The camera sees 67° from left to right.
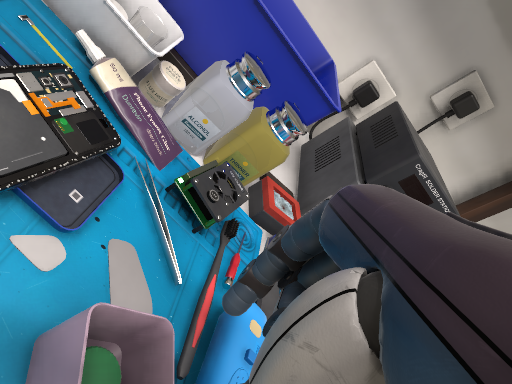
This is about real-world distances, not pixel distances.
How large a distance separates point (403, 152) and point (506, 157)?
0.432 metres

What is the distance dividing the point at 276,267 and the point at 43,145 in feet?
0.567

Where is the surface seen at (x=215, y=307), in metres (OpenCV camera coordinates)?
(-0.033, 0.094, 0.313)

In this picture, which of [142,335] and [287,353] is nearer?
[287,353]

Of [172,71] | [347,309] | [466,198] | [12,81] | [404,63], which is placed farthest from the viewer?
[466,198]

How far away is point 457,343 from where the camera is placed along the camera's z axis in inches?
2.12

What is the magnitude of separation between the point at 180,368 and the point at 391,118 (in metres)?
0.450

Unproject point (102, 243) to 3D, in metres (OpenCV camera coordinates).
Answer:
(-0.101, 0.034, 0.253)

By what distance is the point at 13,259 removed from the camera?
204mm

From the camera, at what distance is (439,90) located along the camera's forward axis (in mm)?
707

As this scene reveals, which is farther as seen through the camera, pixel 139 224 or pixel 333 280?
pixel 139 224

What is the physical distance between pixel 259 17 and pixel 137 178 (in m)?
0.215

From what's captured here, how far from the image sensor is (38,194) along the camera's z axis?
23.1 cm

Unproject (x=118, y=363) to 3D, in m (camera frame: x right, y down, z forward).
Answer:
(-0.072, 0.089, 0.201)

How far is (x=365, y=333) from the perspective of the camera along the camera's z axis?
73mm

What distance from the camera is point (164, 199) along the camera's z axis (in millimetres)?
325

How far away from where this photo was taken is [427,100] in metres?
0.724

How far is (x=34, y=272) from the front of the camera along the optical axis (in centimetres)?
20.9

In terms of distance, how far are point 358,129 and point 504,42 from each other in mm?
308

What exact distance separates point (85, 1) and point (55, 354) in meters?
0.273

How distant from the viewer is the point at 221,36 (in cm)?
41.5

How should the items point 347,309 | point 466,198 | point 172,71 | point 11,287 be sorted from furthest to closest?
point 466,198 > point 172,71 > point 11,287 > point 347,309
